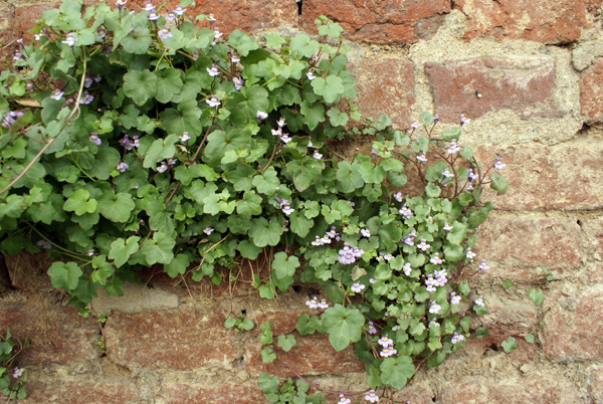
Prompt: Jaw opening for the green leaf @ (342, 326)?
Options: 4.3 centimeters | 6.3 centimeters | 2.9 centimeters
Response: 6.3 centimeters

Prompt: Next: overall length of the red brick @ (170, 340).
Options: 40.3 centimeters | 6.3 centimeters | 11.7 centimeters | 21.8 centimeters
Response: 21.8 centimeters

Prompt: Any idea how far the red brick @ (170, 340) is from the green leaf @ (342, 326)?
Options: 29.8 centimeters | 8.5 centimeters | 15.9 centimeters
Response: 29.8 centimeters

